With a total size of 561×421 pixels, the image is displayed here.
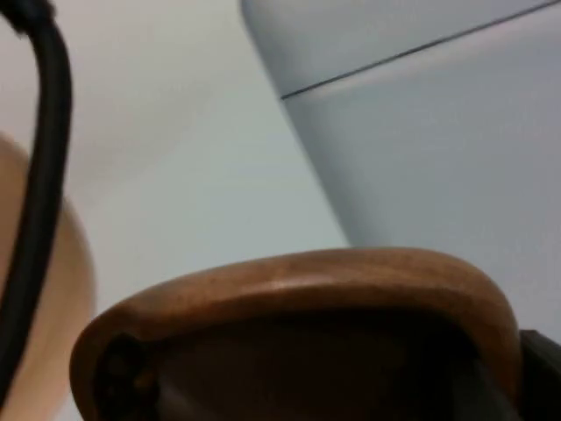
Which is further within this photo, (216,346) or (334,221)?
(334,221)

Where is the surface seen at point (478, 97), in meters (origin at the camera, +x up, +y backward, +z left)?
(0.105, -0.441, -0.163)

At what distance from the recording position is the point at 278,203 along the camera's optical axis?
1.708ft

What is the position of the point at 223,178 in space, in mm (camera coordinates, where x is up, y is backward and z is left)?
(42, -478, 50)

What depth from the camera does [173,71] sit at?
1.488ft

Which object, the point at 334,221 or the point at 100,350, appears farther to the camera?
the point at 334,221

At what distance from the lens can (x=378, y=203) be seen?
568mm

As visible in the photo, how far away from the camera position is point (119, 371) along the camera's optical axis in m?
0.114

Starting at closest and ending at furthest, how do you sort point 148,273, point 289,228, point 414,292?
point 414,292 → point 148,273 → point 289,228

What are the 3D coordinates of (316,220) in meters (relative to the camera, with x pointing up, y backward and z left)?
(0.005, -0.556, -0.039)

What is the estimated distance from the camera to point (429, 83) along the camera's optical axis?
1.495 ft

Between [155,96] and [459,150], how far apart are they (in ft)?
0.870

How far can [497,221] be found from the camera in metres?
0.488

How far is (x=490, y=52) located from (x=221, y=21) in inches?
9.30

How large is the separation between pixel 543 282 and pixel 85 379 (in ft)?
1.552

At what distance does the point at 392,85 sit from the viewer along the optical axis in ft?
1.570

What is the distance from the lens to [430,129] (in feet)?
1.571

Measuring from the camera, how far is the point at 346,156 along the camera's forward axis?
56.0 cm

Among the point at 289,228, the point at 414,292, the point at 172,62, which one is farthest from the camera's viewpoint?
the point at 289,228

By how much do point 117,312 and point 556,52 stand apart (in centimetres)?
40.7

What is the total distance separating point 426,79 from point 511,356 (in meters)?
0.394

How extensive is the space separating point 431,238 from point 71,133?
13.90 inches
